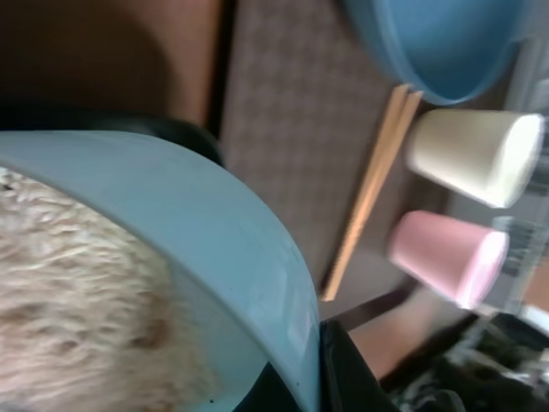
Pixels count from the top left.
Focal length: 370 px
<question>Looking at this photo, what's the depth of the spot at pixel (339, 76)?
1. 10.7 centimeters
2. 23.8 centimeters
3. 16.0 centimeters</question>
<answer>2</answer>
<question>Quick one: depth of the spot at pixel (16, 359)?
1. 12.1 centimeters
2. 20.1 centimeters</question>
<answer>1</answer>
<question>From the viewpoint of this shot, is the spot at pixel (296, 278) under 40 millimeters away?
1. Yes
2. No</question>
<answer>2</answer>
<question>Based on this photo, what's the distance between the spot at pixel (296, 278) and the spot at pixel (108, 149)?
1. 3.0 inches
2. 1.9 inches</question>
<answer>2</answer>
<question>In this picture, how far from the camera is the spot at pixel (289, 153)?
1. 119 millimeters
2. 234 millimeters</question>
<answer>2</answer>
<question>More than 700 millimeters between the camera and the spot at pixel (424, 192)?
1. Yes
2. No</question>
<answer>2</answer>
